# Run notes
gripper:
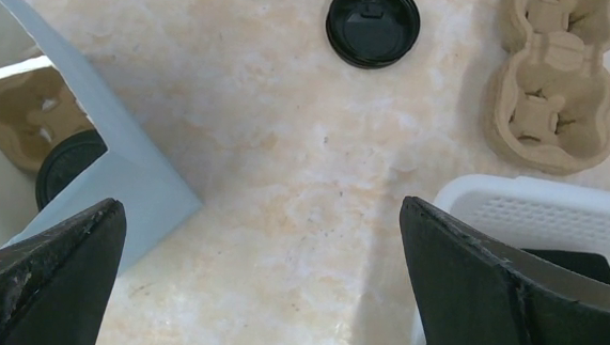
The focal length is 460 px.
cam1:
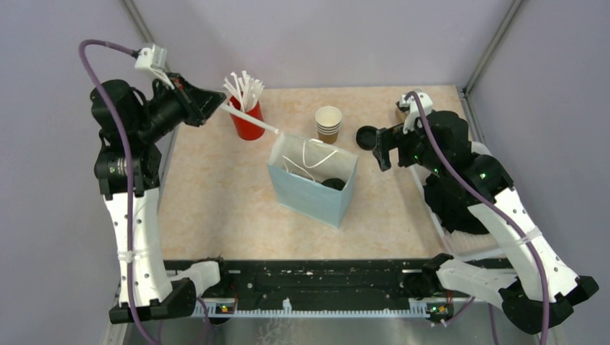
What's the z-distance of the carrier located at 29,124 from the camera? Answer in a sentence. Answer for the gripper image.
Looking through the camera, the carrier located at 29,124 is about 17.6 inches away.
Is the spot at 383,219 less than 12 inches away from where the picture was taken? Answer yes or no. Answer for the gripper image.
No.
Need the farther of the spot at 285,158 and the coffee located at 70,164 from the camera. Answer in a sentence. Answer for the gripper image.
Looking at the spot at 285,158 and the coffee located at 70,164, the one further back is the spot at 285,158.
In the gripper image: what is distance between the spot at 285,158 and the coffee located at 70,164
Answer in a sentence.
The distance separating the spot at 285,158 and the coffee located at 70,164 is roughly 8.1 inches.
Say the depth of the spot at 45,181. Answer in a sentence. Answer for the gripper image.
The camera is separated from the spot at 45,181 by 12.9 inches.
